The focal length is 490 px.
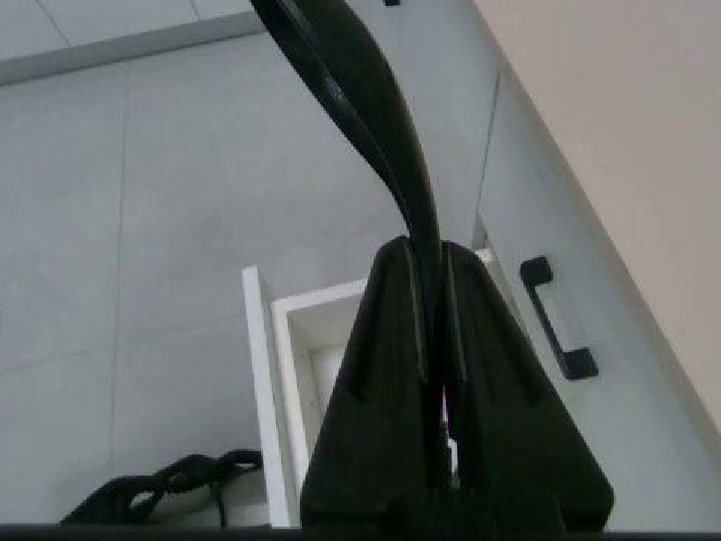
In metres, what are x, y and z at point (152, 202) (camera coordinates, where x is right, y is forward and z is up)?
(-0.578, 1.400, 0.191)

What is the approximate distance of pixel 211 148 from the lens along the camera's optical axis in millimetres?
1467

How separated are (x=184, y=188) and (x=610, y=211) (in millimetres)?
1306

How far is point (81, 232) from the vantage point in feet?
4.556

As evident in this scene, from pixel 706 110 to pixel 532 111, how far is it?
0.123 metres

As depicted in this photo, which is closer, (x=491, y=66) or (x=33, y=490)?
(x=491, y=66)

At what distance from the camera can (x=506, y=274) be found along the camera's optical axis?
49.5cm

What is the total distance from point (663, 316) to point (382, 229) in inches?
40.24

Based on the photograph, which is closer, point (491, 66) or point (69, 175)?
point (491, 66)

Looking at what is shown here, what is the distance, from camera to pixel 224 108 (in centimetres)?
154.0

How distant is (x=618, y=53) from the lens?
36.5 centimetres

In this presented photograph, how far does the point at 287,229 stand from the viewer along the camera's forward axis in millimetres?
1297

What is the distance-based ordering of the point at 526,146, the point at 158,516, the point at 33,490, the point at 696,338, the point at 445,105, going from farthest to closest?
the point at 33,490 → the point at 158,516 → the point at 445,105 → the point at 526,146 → the point at 696,338

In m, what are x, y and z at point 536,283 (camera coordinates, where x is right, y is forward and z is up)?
(0.143, 0.393, -0.010)

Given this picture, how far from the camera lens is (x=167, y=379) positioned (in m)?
1.156

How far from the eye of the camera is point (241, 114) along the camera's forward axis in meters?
1.519

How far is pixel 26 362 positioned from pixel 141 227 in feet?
1.394
